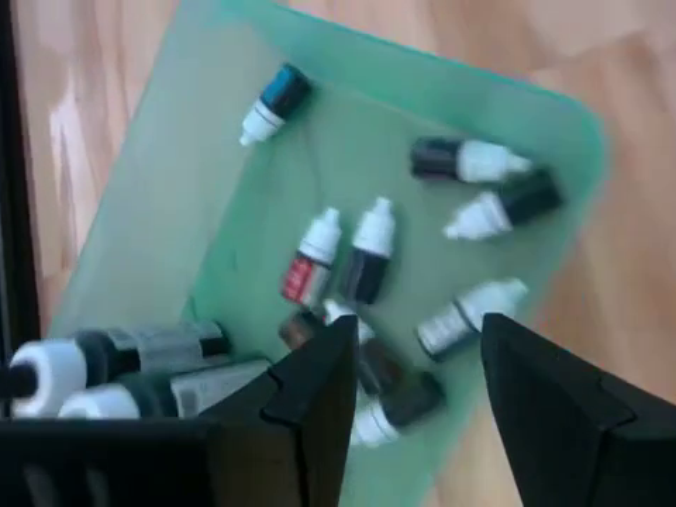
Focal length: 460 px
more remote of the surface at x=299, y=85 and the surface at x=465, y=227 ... the surface at x=299, y=85
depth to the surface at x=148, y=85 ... 0.209 metres
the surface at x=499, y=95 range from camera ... 0.141 metres
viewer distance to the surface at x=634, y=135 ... 0.172 metres
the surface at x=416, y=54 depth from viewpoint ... 0.147 metres
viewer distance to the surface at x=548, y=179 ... 0.171 metres
